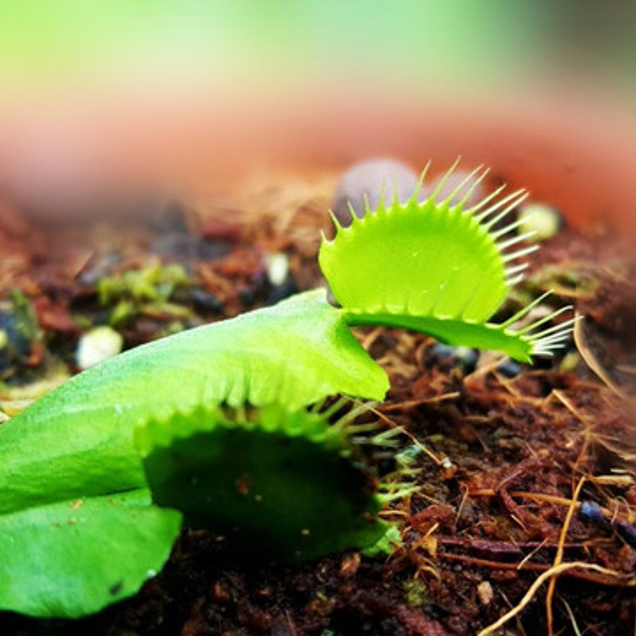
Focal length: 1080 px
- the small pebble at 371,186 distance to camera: 11.0 cm
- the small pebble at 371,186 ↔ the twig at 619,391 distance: 3.3 cm
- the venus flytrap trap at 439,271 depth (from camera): 8.2 cm
